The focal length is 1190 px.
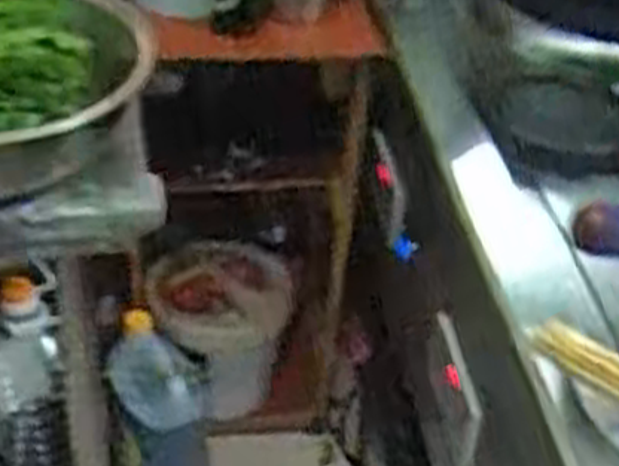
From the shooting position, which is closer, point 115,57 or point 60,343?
point 115,57

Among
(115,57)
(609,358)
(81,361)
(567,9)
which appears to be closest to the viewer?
(609,358)

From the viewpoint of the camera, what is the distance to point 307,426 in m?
1.963

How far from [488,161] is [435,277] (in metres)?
0.265

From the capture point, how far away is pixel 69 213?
4.001 ft

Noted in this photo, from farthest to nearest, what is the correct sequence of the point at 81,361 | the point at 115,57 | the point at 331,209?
1. the point at 331,209
2. the point at 81,361
3. the point at 115,57

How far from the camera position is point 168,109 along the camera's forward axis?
1.689 meters

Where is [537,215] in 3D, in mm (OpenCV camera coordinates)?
(337, -26, 1744)

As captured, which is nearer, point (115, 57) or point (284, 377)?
point (115, 57)

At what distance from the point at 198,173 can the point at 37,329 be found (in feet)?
1.126

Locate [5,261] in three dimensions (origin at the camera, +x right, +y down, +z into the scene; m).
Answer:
(-0.391, 0.036, 1.540)

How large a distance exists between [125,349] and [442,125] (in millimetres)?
568

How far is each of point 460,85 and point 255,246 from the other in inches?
18.00

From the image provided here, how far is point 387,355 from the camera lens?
1.951 metres

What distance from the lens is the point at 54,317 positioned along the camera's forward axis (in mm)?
1580

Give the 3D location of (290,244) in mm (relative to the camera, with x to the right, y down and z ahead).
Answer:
(-29, 19, 1888)

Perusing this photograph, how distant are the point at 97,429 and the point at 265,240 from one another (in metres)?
0.397

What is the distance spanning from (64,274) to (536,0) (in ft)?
2.480

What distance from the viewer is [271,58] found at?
5.206 ft

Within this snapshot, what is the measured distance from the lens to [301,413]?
1.955 meters

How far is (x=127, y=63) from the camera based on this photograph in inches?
48.72

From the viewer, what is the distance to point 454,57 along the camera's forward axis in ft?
5.209

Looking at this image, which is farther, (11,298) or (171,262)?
(171,262)
